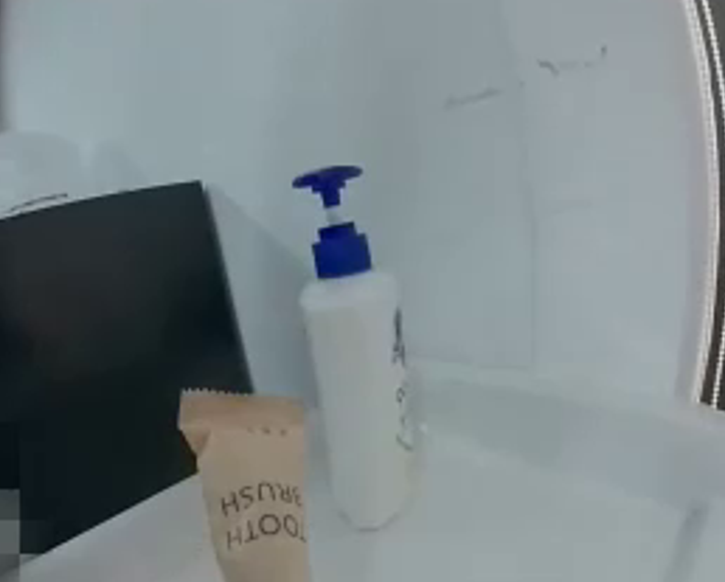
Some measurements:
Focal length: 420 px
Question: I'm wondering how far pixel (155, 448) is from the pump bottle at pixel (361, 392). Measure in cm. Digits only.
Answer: 43.3

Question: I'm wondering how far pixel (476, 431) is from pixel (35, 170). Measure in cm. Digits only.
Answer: 100.5

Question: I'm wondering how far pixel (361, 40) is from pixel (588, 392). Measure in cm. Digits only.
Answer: 31.3

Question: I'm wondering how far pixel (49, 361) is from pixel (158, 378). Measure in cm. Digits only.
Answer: 14.5

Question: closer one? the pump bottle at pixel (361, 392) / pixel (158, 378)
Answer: pump bottle at pixel (361, 392)

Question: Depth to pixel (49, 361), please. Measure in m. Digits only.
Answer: 0.419

